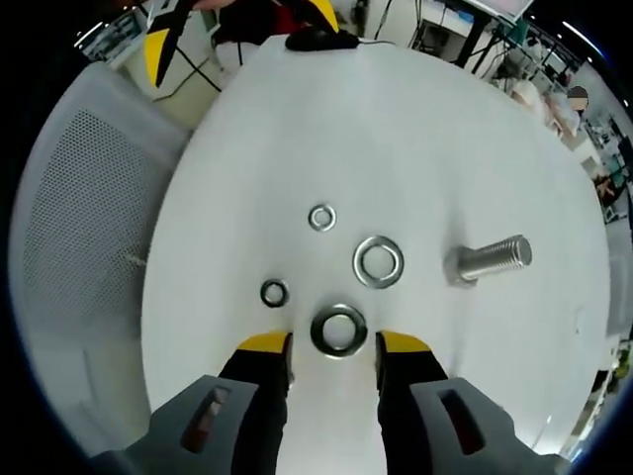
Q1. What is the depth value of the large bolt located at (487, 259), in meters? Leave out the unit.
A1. 0.097

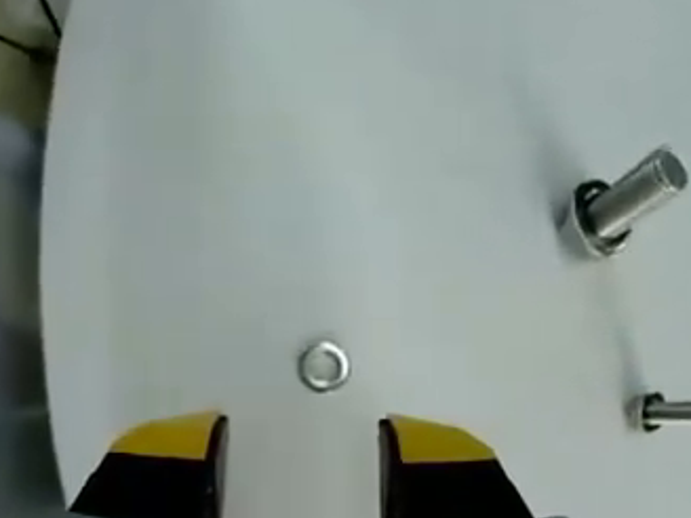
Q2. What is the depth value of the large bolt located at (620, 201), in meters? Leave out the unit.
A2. 0.152

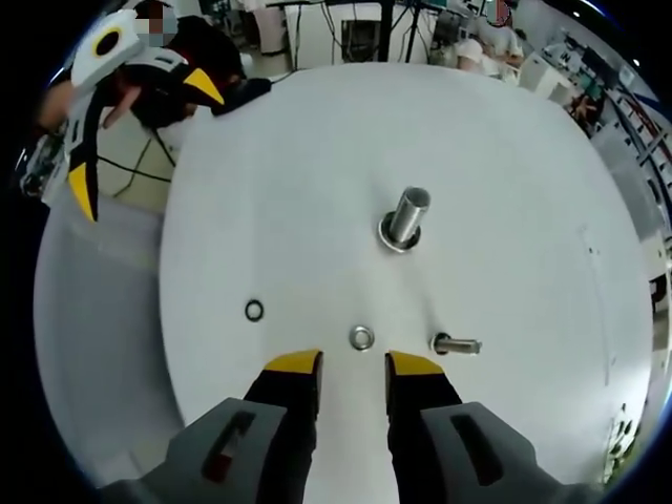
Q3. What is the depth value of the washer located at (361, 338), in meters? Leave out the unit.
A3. 0.163

